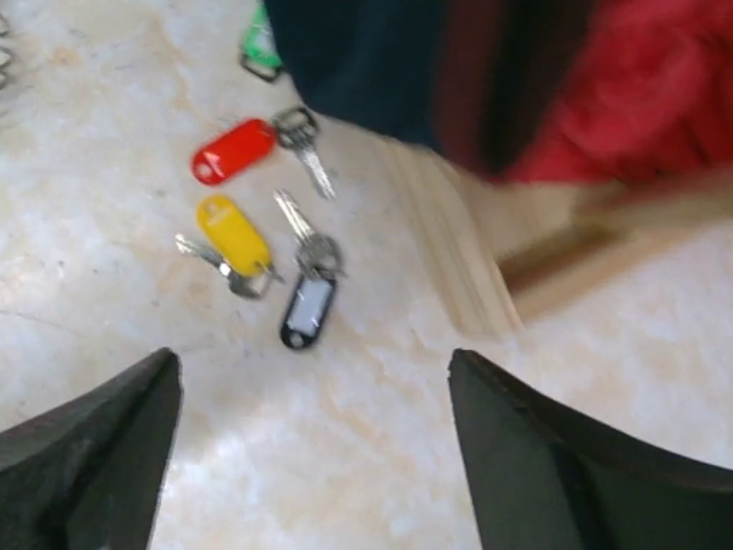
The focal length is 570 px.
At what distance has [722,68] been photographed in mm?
293

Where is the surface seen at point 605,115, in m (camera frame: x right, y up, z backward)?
(0.114, 0.076, -0.278)

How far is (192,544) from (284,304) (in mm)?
137

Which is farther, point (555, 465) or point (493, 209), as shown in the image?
point (493, 209)

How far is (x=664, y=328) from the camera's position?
0.373 meters

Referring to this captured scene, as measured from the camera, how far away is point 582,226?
0.340 meters

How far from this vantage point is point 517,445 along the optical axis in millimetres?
101

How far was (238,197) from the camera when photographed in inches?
11.86

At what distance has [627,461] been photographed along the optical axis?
77mm

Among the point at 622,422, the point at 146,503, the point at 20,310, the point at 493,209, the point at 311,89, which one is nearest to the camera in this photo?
the point at 146,503

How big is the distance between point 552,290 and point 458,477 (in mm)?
125

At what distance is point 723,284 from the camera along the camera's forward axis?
15.19 inches

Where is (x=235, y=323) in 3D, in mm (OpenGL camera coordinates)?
(-71, -26, -299)

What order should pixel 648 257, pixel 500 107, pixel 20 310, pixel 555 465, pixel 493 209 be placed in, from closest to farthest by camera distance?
pixel 555 465 → pixel 500 107 → pixel 20 310 → pixel 648 257 → pixel 493 209

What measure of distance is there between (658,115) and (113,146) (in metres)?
0.277

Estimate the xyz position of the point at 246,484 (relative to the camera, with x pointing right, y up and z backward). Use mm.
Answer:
(-65, -113, -299)

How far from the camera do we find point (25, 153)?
27.3 centimetres

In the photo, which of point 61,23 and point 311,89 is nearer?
point 311,89

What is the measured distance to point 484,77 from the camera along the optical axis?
13.1 cm

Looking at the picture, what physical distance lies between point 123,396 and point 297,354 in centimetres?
20.5

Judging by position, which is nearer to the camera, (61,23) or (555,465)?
(555,465)

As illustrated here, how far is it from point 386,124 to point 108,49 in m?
0.190

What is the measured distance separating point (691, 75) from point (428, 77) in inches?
8.40
